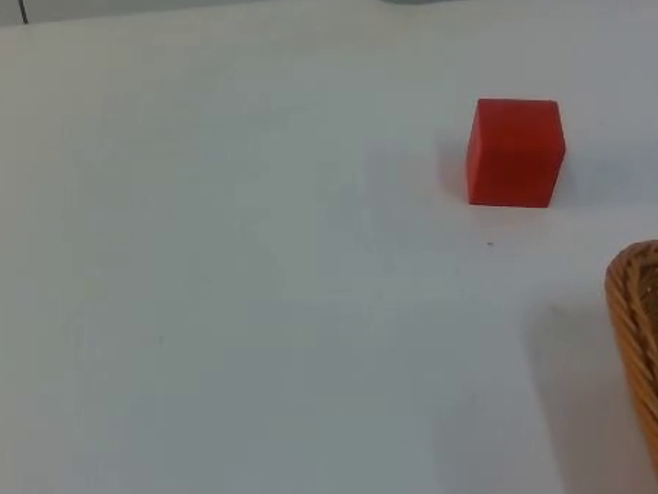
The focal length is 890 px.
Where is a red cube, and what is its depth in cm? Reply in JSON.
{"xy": [516, 153], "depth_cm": 54.3}
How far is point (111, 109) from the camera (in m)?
0.66
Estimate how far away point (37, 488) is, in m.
0.45
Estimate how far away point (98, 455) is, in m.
0.47
